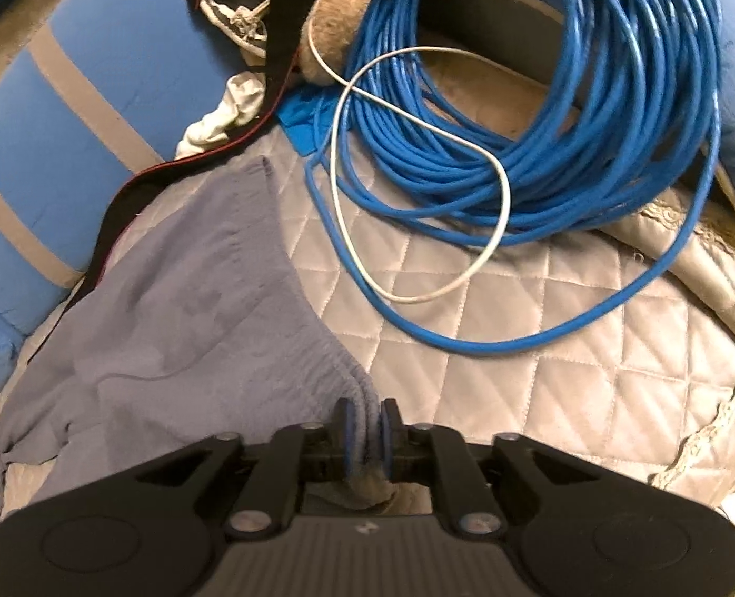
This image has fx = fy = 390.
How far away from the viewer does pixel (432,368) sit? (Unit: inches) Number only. 8.2
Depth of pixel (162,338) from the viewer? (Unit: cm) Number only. 28.9
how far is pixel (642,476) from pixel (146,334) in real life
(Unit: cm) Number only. 37.3
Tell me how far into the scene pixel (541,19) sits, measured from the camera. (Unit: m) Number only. 0.187
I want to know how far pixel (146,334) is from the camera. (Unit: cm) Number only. 30.2
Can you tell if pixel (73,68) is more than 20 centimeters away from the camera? Yes.
